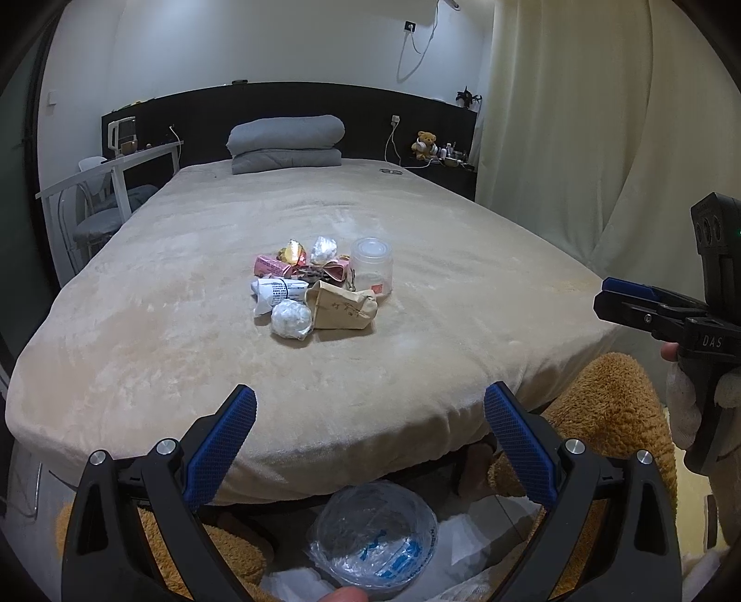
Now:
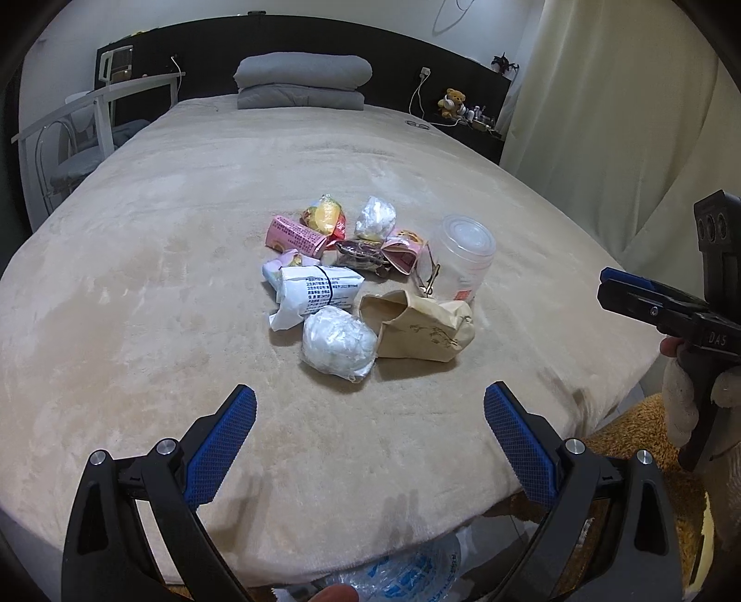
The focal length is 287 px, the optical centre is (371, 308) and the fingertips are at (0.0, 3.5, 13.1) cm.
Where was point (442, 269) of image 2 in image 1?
[361, 274]
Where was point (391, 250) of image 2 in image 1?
[327, 267]
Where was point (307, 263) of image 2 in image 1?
[275, 278]
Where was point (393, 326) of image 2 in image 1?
[321, 306]
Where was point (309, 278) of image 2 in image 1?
[273, 283]
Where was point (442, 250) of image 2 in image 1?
[354, 260]
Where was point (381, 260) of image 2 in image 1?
[322, 273]
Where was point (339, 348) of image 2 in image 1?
[287, 316]
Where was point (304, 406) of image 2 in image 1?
[270, 354]
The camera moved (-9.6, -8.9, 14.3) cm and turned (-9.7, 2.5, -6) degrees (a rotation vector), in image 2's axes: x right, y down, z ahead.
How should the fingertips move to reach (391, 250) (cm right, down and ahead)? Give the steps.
In image 1: (327, 267)
Lens distortion: small
With the camera's turn undone = (327, 267) rotated by (9.7, -2.5, 6) degrees = (319, 210)
Disparity in x = 319 - 391 = -72 px
Pixels from centre = 319 - 371 = -52 px
Depth = (focal length · move right - pixels from centre · move ahead) / disparity = (287 · (-9.6) - (-52) · 14.3) / (-72) = (-2755.2 - (-743.6)) / (-72) = -2011.6 / (-72) = 27.9 cm
Right of the camera = (x - centre x) · depth / focal length = (391 - 371) · 27.9 / 287 = 1.9 cm
Down from the camera = (y - centre y) · depth / focal length = (250 - 308) · 27.9 / 287 = -5.6 cm
From the fingertips = (right, down, depth) - fingertips = (1.9, -5.6, 27.9) - (0.0, 3.5, 13.1) = (1.9, -9.1, 14.8) cm
Between the fingers? no
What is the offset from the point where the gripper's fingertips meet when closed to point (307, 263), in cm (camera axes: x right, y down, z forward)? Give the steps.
In image 1: (275, 278)
Lens distortion: small
With the camera's turn undone = (275, 278) rotated by (9.7, -2.5, 6) degrees = (264, 215)
Disparity in y = 215 - 263 = -48 px
Pixels from centre = 215 - 308 = -93 px
Depth = (focal length · move down - pixels from centre · move ahead) / disparity = (287 · (-8.9) - (-93) · 14.3) / (-48) = (-2554.3 - (-1329.9)) / (-48) = -1224.4 / (-48) = 25.5 cm
Right of the camera ≈ -5.9 cm
Down from the camera ≈ -4.2 cm
From the fingertips = (right, down, depth) - fingertips = (-5.9, -4.2, 25.5) - (0.0, 3.5, 13.1) = (-5.9, -7.7, 12.4) cm
Between the fingers? no
